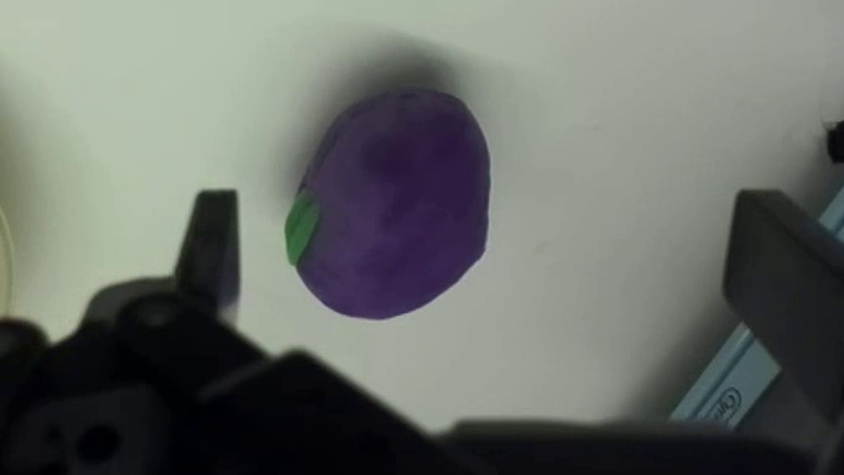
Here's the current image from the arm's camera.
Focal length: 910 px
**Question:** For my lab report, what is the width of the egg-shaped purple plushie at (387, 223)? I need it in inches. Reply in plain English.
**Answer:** From the image, the width of the egg-shaped purple plushie at (387, 223) is estimated at 2.6 in.

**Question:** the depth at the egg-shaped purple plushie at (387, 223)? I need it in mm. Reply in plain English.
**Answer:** The egg-shaped purple plushie at (387, 223) lies at roughly 298 mm from the camera.

